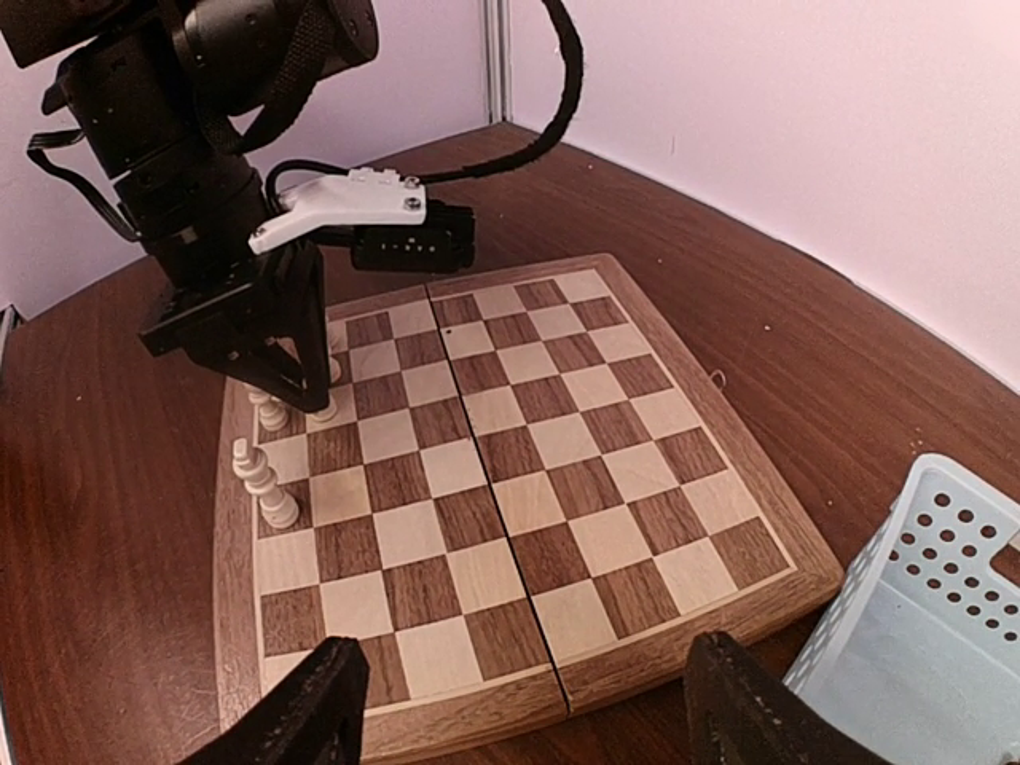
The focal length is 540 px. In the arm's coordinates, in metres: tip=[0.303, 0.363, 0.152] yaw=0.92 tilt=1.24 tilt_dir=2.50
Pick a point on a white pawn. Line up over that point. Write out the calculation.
White pawn: at (252, 469)
Spot straight below the gripper: (535, 758)
Gap right in the image: about -0.117 m
Gap up in the image: about 0.099 m
Image right, in the arm's axes = (cos(yaw), sin(yaw)) = (cos(0.92), sin(0.92)) = (0.606, 0.796)
Image up, in the arm's axes = (-sin(yaw), cos(yaw)) = (-0.796, 0.606)
Move = gap right * image right + gap up * image up = -0.117 * (0.606, 0.796) + 0.099 * (-0.796, 0.606) = (-0.150, -0.033) m
New position = tip + move = (0.303, 0.363) + (-0.150, -0.033) = (0.153, 0.330) m
Distance to move = sqrt((-0.150)^2 + (-0.033)^2) = 0.154 m
Already lined up (within 0.02 m)? 0.154 >= 0.02, so no
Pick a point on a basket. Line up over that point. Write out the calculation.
Basket: at (909, 665)
Spot straight below the gripper: (535, 758)
Gap right in the image: about 0.187 m
Gap up in the image: about 0.015 m
Image right, in the arm's axes = (cos(yaw), sin(yaw)) = (cos(0.92), sin(0.92)) = (0.606, 0.796)
Image up, in the arm's axes = (-sin(yaw), cos(yaw)) = (-0.796, 0.606)
Move = gap right * image right + gap up * image up = 0.187 * (0.606, 0.796) + 0.015 * (-0.796, 0.606) = (0.101, 0.158) m
New position = tip + move = (0.303, 0.363) + (0.101, 0.158) = (0.404, 0.521) m
Distance to move = sqrt(0.101^2 + 0.158^2) = 0.188 m
Already lined up (within 0.02 m)? 0.188 >= 0.02, so no
